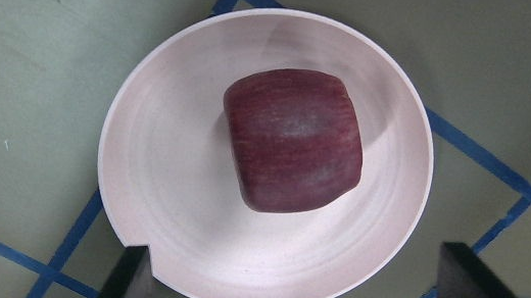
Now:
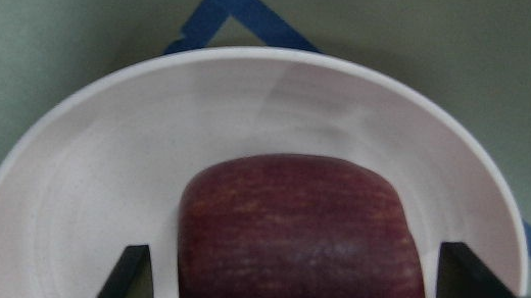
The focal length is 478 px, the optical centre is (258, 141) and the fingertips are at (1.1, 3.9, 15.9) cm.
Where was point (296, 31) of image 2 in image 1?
[279, 3]
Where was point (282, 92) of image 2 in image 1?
[274, 40]
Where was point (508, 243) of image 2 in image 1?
[417, 120]
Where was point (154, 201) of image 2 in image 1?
[202, 119]
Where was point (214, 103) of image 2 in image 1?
[235, 50]
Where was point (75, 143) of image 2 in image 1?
[154, 83]
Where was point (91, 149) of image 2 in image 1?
[163, 87]
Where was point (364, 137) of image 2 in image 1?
[325, 64]
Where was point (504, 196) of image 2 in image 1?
[410, 88]
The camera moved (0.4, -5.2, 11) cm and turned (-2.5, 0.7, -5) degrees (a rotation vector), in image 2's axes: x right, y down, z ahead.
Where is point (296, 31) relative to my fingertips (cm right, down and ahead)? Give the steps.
Same point in image 1: (279, 3)
Lens distortion: small
Corrected for the turn = (279, 3) rotated by (2.5, -0.7, 5) degrees = (286, -18)
Shift in y = -18 - 31 = -49 px
Pixels from centre = -18 - 141 = -159 px
Depth = (focal length · move down - pixels from centre · move ahead) / shift = (478 · (-5.2) - (-159) · 11) / (-49) = (-2485.6 - (-1749)) / (-49) = -736.6 / (-49) = 15.0 cm
Right of the camera = (x - centre x) · depth / focal length = (296 - 258) · 15.0 / 478 = 1.2 cm
Down from the camera = (y - centre y) · depth / focal length = (31 - 141) · 15.0 / 478 = -3.5 cm
From the fingertips = (right, down, depth) - fingertips = (1.2, -3.5, 15.0) - (1.1, 3.9, 15.9) = (0.1, -7.4, -0.9) cm
Would closing now pinch that exact spot? no
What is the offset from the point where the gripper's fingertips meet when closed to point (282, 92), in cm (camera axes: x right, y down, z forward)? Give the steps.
Same point in image 1: (274, 40)
Lens distortion: small
Corrected for the turn = (274, 40) rotated by (2.5, -0.7, 5) degrees = (278, 20)
Shift in y = 20 - 92 = -72 px
Pixels from centre = 20 - 141 = -121 px
Depth = (focal length · move down - pixels from centre · move ahead) / shift = (478 · (-5.2) - (-121) · 11) / (-72) = (-2485.6 - (-1331)) / (-72) = -1154.6 / (-72) = 16.0 cm
Right of the camera = (x - centre x) · depth / focal length = (282 - 258) · 16.0 / 478 = 0.8 cm
Down from the camera = (y - centre y) · depth / focal length = (92 - 141) · 16.0 / 478 = -1.6 cm
From the fingertips = (right, down, depth) - fingertips = (0.8, -1.6, 16.0) - (1.1, 3.9, 15.9) = (-0.3, -5.5, 0.1) cm
Would closing now pinch that exact spot? no
